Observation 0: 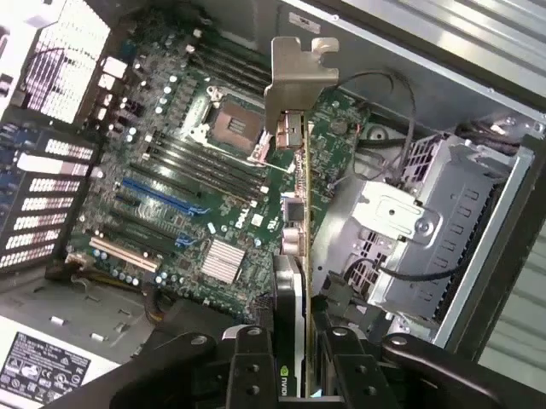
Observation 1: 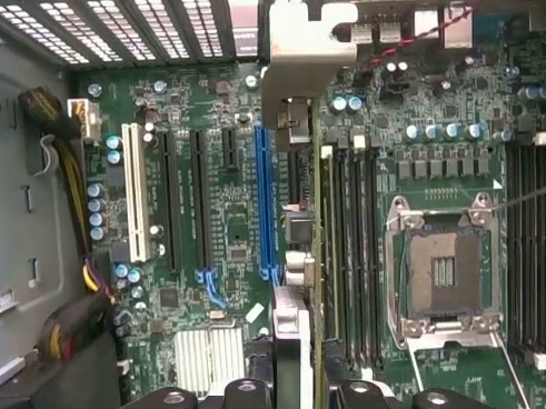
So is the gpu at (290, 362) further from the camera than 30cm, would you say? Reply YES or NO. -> NO
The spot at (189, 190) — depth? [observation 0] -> 41.0cm.
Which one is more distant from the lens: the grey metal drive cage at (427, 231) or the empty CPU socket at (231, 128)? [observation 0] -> I think the empty CPU socket.
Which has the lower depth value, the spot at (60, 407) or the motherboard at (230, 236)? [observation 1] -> The spot at (60, 407) is closer.
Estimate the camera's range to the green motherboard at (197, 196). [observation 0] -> The depth is 41.2cm.
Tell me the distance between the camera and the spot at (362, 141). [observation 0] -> Roughly 42.4cm.
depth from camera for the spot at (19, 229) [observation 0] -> Somewhere near 32.5cm.
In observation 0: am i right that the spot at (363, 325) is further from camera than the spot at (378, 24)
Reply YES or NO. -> YES
